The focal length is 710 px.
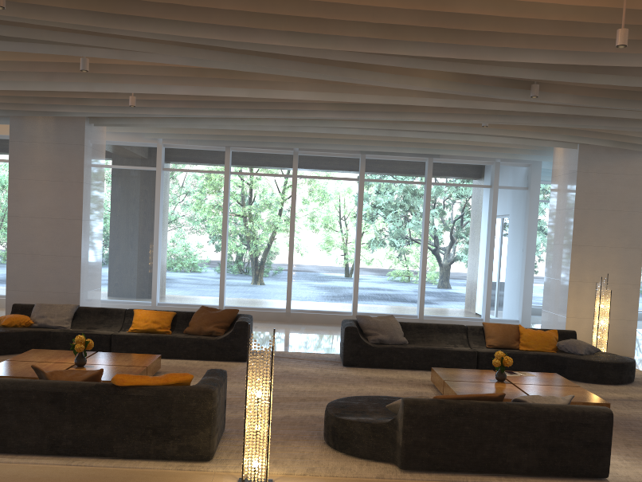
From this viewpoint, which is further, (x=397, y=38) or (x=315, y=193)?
(x=315, y=193)

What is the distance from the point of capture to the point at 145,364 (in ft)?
26.7

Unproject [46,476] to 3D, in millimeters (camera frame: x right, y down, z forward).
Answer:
(-1986, 1700, 5025)

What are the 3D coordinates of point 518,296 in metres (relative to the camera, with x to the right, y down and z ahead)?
(4.15, 1.18, 14.82)

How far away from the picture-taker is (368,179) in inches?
576

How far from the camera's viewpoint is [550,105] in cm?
893

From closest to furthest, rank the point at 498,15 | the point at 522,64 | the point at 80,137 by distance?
the point at 498,15 < the point at 522,64 < the point at 80,137

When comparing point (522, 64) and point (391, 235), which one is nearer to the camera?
point (522, 64)

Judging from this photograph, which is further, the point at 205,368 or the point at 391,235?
the point at 391,235

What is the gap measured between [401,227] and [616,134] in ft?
15.4

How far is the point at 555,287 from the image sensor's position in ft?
41.9

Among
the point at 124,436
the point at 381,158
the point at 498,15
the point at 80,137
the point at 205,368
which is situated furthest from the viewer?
the point at 381,158

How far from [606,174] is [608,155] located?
0.32 metres

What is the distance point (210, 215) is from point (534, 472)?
10267 mm

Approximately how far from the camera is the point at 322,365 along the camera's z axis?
981 cm

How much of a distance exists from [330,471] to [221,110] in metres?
6.45

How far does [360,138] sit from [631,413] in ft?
24.3

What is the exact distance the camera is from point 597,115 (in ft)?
29.4

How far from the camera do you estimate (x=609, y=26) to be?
20.4 ft

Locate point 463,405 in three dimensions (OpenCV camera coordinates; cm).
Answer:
(112, 128, 547)

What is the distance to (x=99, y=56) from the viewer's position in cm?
721

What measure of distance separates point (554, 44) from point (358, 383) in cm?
451

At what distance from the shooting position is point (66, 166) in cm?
1192
